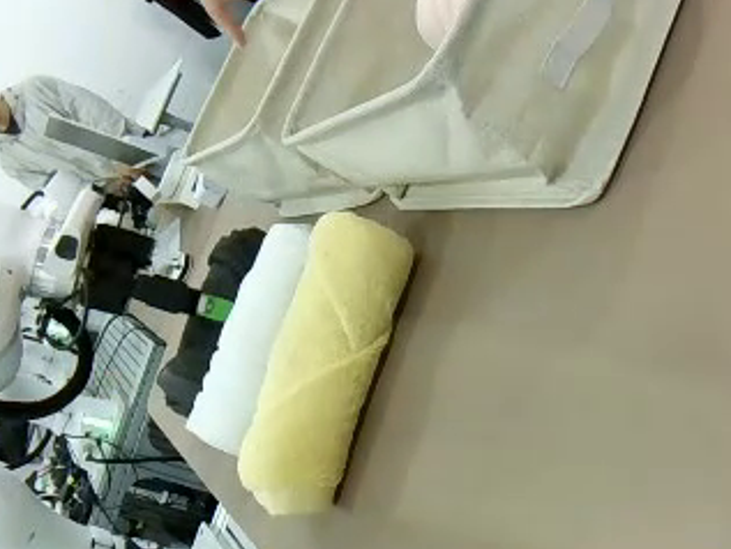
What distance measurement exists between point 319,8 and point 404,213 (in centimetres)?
19.7

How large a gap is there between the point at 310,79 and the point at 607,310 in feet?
1.16

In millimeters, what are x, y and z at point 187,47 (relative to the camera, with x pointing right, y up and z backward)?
(-968, 1229, -4361)

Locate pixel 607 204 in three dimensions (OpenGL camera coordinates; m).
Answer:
(0.138, 0.042, -0.467)

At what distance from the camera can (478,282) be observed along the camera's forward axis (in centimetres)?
55.3

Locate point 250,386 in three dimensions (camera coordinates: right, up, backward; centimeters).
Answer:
(-9.8, -9.3, -70.1)

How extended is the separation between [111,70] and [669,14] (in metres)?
4.15

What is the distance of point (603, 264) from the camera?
45.2cm

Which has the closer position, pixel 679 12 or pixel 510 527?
pixel 510 527

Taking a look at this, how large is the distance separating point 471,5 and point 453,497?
11.00 inches

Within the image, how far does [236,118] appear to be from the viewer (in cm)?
96.6

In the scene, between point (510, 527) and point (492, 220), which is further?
point (492, 220)

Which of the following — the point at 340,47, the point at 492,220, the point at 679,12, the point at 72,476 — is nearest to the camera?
the point at 679,12

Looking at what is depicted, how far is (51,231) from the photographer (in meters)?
0.83

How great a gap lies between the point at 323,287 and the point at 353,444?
11.8 centimetres

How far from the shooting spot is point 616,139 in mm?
462

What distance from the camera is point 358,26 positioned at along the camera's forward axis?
687 mm

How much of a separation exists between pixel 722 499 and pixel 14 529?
2.851 feet

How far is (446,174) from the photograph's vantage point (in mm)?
526

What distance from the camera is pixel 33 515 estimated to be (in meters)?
0.96

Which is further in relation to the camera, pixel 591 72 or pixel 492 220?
pixel 492 220

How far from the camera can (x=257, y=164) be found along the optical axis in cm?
79.0

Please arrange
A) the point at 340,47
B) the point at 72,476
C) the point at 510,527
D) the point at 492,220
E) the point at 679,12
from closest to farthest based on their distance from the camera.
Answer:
the point at 510,527, the point at 679,12, the point at 492,220, the point at 340,47, the point at 72,476
